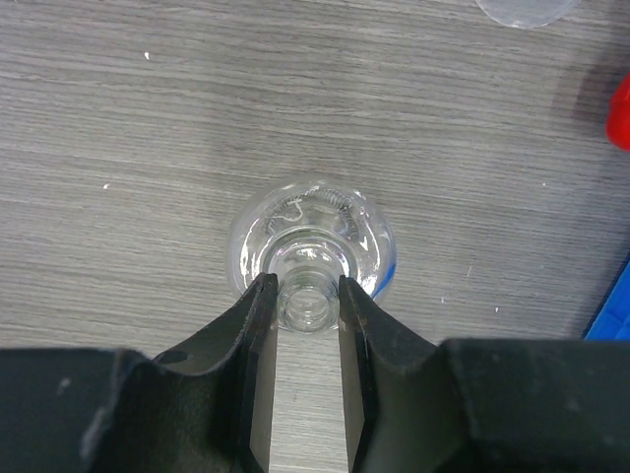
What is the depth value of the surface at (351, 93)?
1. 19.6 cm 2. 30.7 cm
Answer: 1
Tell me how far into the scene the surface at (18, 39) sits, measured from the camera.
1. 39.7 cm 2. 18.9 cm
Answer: 2
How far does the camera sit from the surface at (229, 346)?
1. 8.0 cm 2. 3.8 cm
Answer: 1
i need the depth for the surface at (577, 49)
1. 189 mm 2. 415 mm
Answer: 1
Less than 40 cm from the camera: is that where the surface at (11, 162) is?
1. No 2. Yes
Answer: 2
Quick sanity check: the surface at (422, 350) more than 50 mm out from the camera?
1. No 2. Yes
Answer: 2
